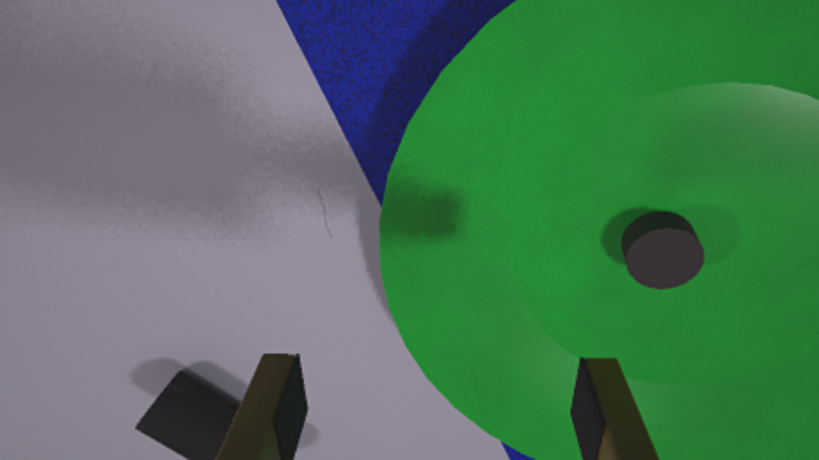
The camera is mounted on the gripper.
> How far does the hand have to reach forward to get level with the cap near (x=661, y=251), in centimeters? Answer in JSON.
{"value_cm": 6}
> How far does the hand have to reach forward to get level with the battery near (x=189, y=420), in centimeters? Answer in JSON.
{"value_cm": 9}
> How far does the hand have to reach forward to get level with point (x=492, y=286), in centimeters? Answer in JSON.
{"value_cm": 8}
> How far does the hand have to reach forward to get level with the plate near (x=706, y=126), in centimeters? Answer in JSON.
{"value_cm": 7}
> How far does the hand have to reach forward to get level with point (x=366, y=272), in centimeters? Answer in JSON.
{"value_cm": 9}
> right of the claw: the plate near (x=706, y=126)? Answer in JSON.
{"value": true}
